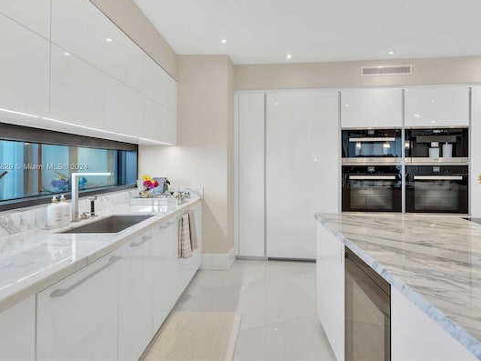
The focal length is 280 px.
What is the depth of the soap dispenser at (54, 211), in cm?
174.5
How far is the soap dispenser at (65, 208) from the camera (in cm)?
180.3
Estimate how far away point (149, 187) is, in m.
3.146
